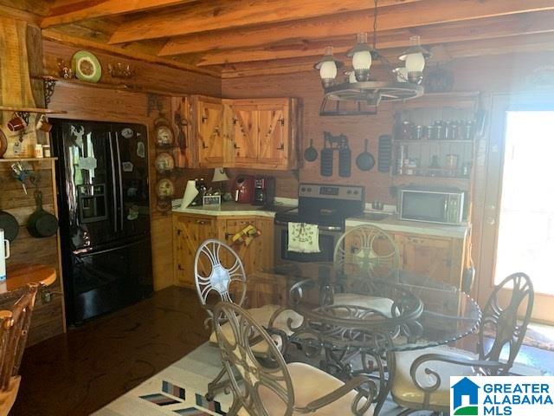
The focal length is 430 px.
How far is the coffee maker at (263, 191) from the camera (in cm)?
495.3
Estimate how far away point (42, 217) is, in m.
3.24
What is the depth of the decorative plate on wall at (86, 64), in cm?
362.9
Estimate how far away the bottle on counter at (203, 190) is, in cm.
481.2
